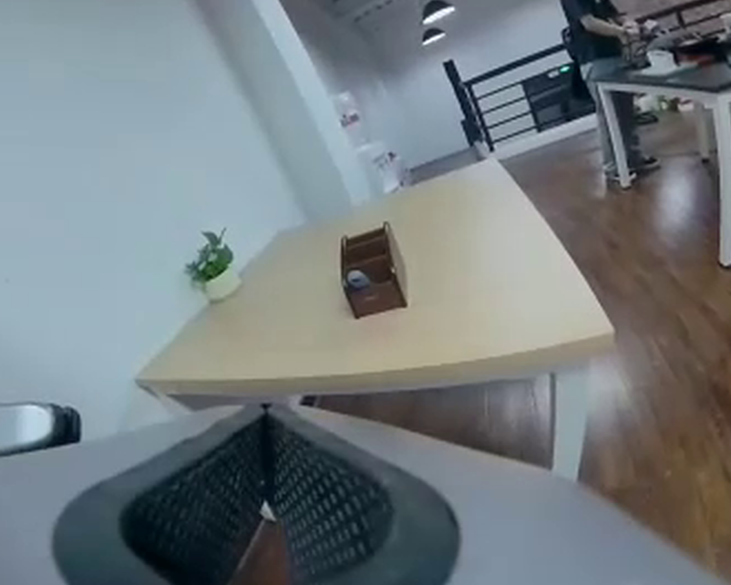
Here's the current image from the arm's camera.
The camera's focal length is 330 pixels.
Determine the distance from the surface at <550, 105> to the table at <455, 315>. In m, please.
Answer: Roughly 5.635 m.
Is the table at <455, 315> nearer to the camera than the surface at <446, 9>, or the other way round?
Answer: The table at <455, 315> is closest.
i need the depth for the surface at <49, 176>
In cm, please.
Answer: Its depth is about 57.1 cm.
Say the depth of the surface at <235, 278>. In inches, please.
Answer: 42.6 in from the camera.
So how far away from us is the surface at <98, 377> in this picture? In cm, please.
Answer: Maybe 66.2 cm.
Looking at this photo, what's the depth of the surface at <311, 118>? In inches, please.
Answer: 65.7 in from the camera.
